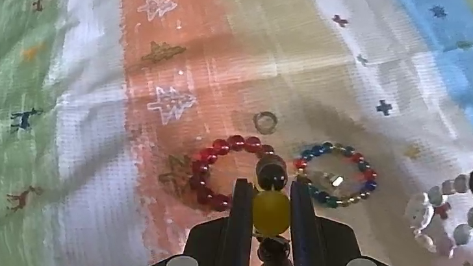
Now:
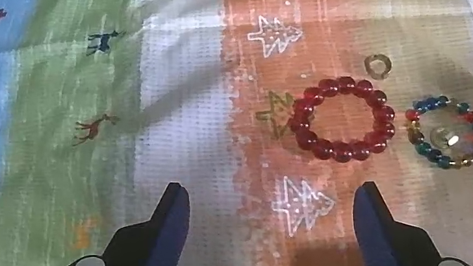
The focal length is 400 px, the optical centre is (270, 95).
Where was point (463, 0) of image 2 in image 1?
[346, 50]
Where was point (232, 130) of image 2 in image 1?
[139, 192]
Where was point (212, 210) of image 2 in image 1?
[128, 264]
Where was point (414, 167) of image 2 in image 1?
hidden
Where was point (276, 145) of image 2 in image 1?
[178, 202]
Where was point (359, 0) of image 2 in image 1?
[247, 62]
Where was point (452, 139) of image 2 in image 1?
[337, 181]
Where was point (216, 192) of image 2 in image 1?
[130, 248]
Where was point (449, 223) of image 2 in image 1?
hidden
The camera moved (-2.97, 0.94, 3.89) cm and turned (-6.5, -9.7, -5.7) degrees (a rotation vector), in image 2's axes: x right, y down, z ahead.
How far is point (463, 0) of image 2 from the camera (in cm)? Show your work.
Same point in image 1: (346, 50)
Lens distortion: too large to triangulate
Estimated depth ≈ 33.2 cm
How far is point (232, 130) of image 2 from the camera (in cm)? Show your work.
Same point in image 1: (139, 192)
Lens distortion: too large to triangulate
Estimated depth ≈ 26.9 cm
